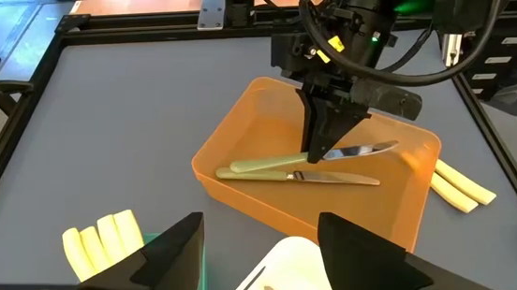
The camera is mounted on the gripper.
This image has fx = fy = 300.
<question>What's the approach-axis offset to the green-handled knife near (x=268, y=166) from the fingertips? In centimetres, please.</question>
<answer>29.7 cm</answer>
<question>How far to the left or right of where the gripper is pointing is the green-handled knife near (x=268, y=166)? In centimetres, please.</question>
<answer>3.8 cm to the right</answer>
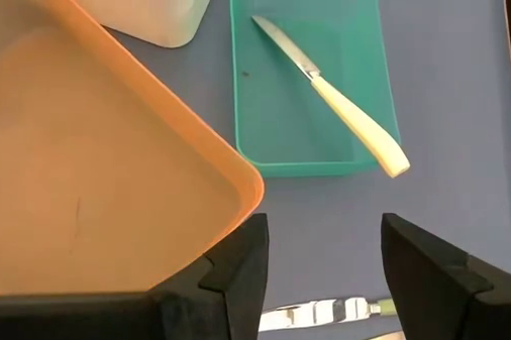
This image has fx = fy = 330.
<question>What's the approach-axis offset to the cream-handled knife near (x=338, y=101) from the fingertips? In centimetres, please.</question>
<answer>17.1 cm</answer>
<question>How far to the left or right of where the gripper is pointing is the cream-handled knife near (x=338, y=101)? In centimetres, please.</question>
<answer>2.7 cm to the right</answer>
